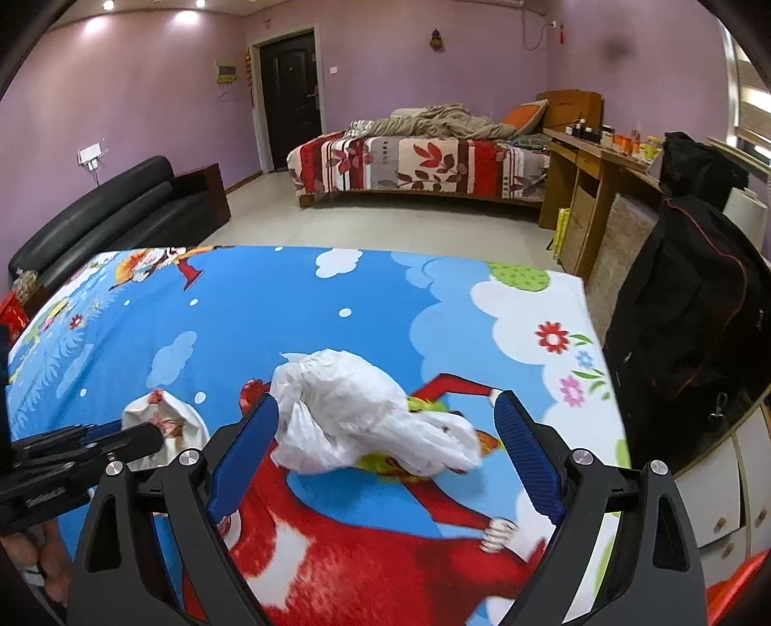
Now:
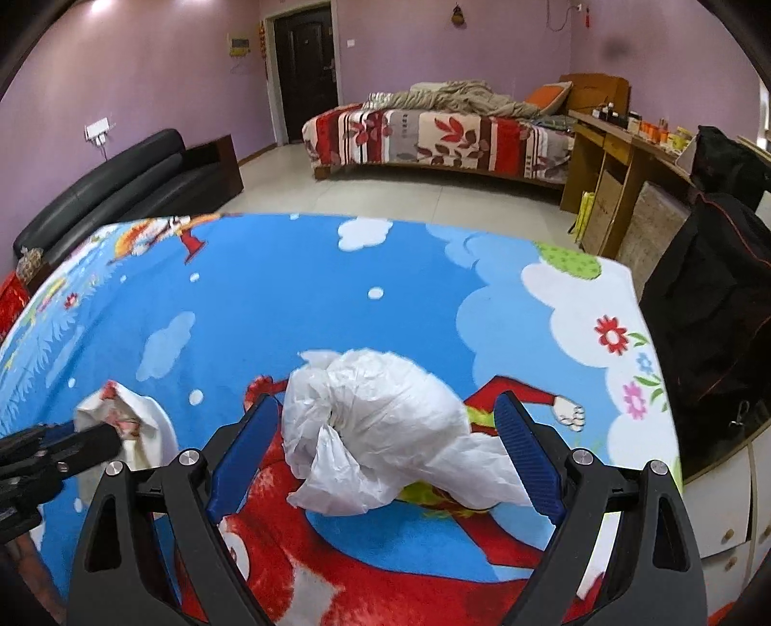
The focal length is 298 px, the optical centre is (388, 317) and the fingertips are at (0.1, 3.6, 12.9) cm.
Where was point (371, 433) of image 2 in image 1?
[330, 405]
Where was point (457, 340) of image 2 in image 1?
[409, 347]
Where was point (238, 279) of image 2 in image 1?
[232, 303]
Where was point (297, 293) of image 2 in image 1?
[281, 313]
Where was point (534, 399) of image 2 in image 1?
[473, 392]
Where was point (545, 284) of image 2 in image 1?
[492, 298]
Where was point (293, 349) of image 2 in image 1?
[276, 352]
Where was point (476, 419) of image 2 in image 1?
[422, 406]
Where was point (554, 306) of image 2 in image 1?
[498, 315]
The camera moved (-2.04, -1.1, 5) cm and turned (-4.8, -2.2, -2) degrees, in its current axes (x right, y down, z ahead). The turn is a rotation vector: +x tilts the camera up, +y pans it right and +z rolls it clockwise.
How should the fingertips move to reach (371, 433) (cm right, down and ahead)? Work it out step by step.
In image 1: (330, 405)
Lens distortion: small
Corrected for the turn = (330, 405) rotated by (4.8, 2.2, 2) degrees = (340, 376)
Shift in y = 376 − 433 = -57 px
Pixels from centre = 376 − 317 = 59 px
Depth = (focal length × move down − pixels from centre × move ahead) ÷ shift = (298 × (-1.1) − 59 × 5) ÷ (-57) = (-327.8 − 295) ÷ (-57) = -622.8 ÷ (-57) = 10.9 cm
Right of the camera ≈ -0.6 cm
Down from the camera ≈ 4.5 cm
Offset = (right, down, depth) − fingertips = (-0.6, 4.5, 10.9) − (0.1, 3.6, 12.9) = (-0.7, 0.9, -2.0) cm
Is that point where the fingertips would close? yes
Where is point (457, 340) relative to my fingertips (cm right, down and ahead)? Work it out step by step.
In image 1: (409, 347)
Lens distortion: small
Corrected for the turn = (409, 347) rotated by (4.8, 2.2, 2) degrees = (420, 323)
Shift in x = 420 − 457 = -37 px
Pixels from centre = 420 − 388 = 32 px
Depth = (focal length × move right − pixels from centre × move ahead) ÷ shift = (298 × (-2.04) − 32 × 5) ÷ (-37) = (-607.92 − 160) ÷ (-37) = -767.92 ÷ (-37) = 20.8 cm
Right of the camera = (x − centre x) × depth ÷ focal length = (457 − 388) × 20.8 ÷ 298 = 4.8 cm
Down from the camera = (y − centre y) × depth ÷ focal length = (340 − 317) × 20.8 ÷ 298 = 1.6 cm
Offset = (right, down, depth) − fingertips = (4.8, 1.6, 20.8) − (0.1, 3.6, 12.9) = (4.7, -2.0, 7.9) cm
Is that point where the fingertips would close? no
